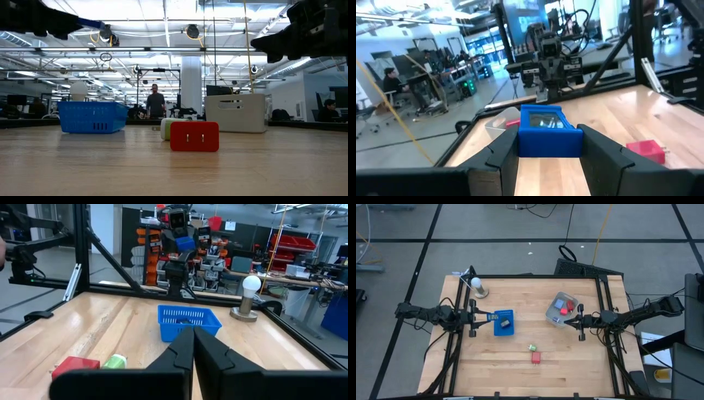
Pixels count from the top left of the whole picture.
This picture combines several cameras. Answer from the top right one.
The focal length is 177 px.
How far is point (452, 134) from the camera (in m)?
2.939
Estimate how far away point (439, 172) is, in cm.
3.5
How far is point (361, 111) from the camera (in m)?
4.287
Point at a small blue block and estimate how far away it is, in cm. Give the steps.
Location: (549, 131)
Edges: (518, 131), (581, 131)
Apparent span = 581 - 518 = 63 px
Actual span ≈ 3.4 cm
Distance = focal length * actual span / apparent span = 177 * 3.4 / 63 = 9.6 cm
